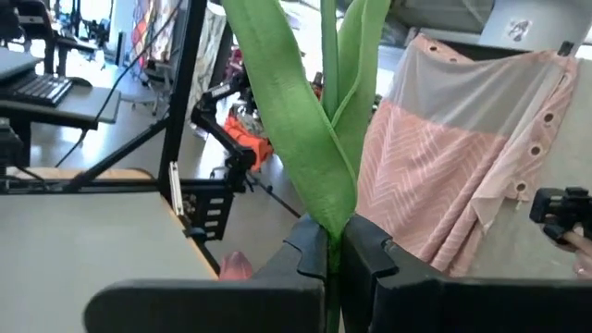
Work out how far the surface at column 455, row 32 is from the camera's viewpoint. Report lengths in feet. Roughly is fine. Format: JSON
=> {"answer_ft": 17}
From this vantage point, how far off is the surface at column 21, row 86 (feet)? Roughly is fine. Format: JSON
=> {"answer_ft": 4}
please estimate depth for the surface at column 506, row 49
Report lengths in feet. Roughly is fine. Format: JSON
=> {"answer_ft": 5}
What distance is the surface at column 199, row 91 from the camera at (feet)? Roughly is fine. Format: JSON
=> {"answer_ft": 15}
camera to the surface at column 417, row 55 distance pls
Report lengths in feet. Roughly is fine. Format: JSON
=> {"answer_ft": 6}
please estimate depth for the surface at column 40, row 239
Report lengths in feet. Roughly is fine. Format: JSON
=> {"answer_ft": 2}
